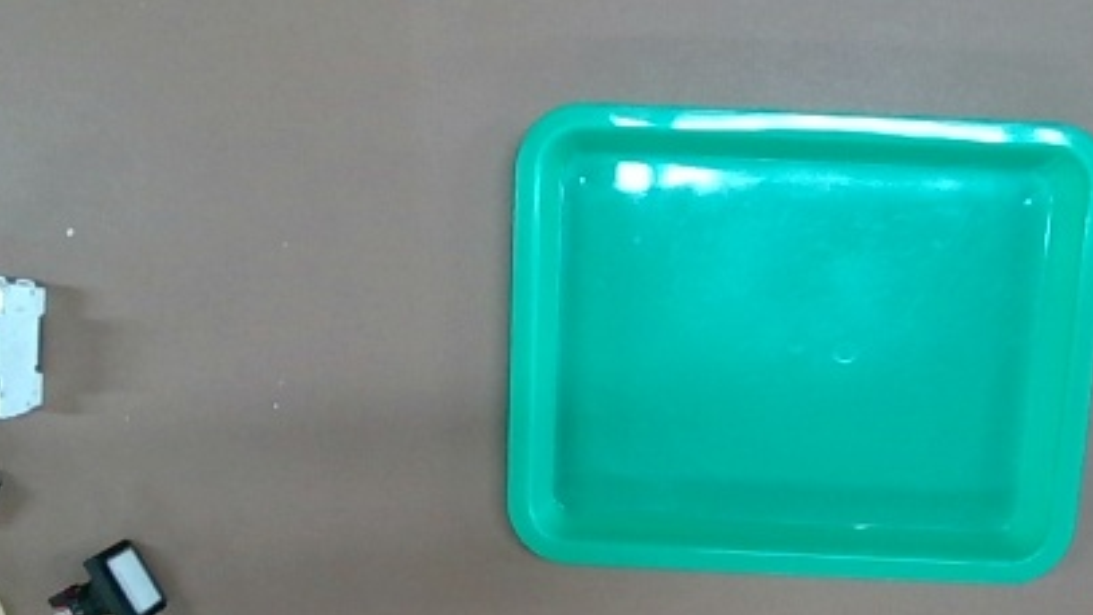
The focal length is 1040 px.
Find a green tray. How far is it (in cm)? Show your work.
Location: (809, 331)
Opposite edges: (799, 573), (818, 117)
Size in the image = sqrt((818 - 799)^2 + (573 - 117)^2) = 456 px
Actual size ≈ 26.0 cm
Distance = focal length * actual size / size in the image = 1040 * 26.0 / 456 = 59.3 cm
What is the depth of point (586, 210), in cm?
60.7
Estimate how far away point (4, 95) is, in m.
0.60
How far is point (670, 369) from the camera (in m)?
0.62
